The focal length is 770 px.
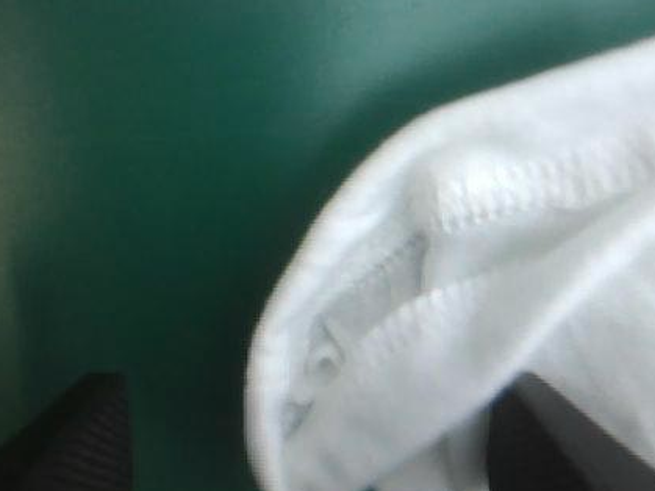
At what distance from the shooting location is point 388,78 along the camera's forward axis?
123mm

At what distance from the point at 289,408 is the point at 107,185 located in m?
0.047

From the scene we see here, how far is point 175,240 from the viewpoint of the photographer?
12.8 centimetres

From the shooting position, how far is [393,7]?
0.120 metres

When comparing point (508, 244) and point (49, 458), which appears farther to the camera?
point (508, 244)

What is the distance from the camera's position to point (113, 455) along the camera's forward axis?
10.9 centimetres

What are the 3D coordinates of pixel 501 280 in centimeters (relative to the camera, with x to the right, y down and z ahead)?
(2.7, 0.5, 12.1)

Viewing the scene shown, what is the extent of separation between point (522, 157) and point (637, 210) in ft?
0.061

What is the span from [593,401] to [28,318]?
0.095 meters

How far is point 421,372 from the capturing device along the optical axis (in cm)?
12.1

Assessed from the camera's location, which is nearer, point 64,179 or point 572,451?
point 572,451

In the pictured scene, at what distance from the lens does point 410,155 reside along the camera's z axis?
117 millimetres

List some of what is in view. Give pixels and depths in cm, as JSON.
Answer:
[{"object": "T-shirt", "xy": [490, 296], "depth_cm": 12.0}]

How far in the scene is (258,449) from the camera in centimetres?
12.3

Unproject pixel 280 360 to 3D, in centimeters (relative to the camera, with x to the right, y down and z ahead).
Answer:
(-0.7, 1.8, 12.2)

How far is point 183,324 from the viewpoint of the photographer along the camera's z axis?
5.22 inches
